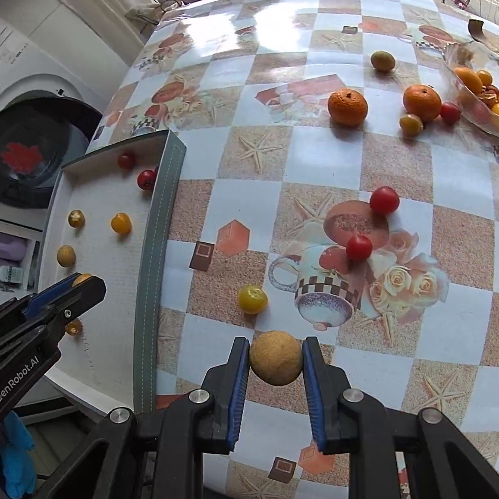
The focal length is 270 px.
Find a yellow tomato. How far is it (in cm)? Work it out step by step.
Location: (252, 299)
Edge pixels: (242, 287), (261, 312)
Size in pixels = sqrt((261 - 242)**2 + (312 - 287)**2) = 31 px
Physical size ~ 2.4 cm
Distance = focal length * physical size / size in pixels = 270 * 2.4 / 31 = 20.9 cm
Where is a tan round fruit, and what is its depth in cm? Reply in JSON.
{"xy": [275, 358], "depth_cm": 10.7}
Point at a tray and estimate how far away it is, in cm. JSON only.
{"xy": [162, 192], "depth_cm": 22.1}
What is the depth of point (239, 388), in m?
0.083
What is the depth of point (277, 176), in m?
0.222
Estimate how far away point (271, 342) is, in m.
0.111
